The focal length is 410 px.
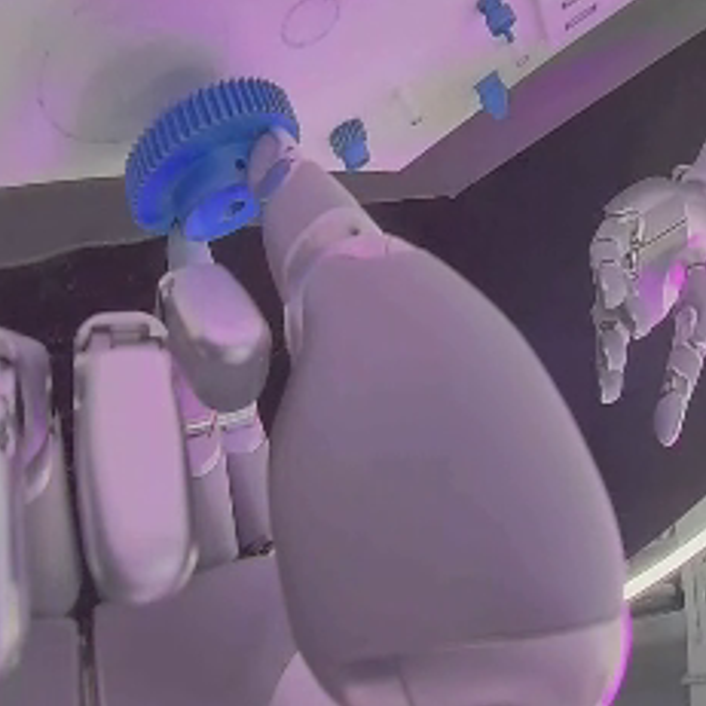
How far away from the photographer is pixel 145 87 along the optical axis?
0.383 ft

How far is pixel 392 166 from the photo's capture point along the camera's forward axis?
387 mm

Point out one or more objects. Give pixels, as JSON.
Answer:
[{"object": "gear", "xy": [212, 154]}]

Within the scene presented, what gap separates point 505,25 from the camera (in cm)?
17.8

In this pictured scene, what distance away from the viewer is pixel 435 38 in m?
0.19

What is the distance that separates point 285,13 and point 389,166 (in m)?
0.27

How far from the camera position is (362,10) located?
5.63 inches

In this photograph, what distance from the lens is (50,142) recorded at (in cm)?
10.9

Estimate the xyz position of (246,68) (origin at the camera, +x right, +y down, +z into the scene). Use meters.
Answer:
(-0.040, -0.088, 0.141)

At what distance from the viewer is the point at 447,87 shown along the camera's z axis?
0.876 feet

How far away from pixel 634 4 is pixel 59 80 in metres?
0.41

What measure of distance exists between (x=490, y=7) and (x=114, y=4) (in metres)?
0.18

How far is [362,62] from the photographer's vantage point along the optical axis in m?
0.18

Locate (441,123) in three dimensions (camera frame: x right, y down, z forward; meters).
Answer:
(0.081, -0.160, 0.339)
